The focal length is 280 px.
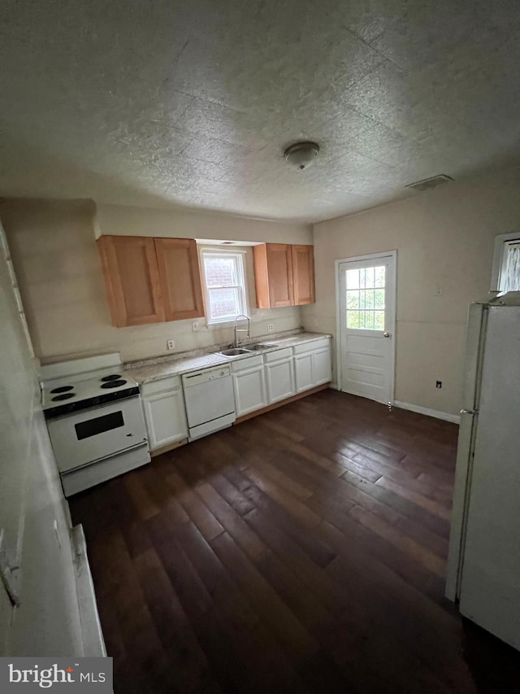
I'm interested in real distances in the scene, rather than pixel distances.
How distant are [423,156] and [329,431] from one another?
268 centimetres

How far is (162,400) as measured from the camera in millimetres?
2877

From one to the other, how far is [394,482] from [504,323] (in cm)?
171

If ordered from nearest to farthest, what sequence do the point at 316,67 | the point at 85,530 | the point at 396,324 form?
the point at 316,67 < the point at 85,530 < the point at 396,324

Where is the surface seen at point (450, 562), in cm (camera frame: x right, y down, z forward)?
(97, 109, 141)

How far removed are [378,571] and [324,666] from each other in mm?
562

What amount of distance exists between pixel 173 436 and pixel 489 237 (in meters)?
3.75

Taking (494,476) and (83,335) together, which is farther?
(83,335)

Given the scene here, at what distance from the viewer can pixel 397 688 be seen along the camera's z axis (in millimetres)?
1144

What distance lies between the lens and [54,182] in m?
2.16

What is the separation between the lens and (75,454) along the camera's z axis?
7.76 feet

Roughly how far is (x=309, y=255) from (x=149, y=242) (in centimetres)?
245

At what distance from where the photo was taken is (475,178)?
106 inches

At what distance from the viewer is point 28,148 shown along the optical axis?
164 centimetres

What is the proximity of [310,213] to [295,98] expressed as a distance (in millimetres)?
2324

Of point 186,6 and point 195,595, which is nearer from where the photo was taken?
point 186,6

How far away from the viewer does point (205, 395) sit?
315cm

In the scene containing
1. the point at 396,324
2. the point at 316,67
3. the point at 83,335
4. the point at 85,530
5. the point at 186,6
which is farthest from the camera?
the point at 396,324

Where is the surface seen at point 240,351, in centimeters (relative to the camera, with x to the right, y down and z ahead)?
(-26, 7, 380)

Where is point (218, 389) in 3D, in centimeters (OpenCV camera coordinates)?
(-49, 49, 324)

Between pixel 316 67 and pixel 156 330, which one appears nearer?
pixel 316 67

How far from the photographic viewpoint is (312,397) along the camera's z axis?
4211 mm

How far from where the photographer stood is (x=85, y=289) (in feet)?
9.47
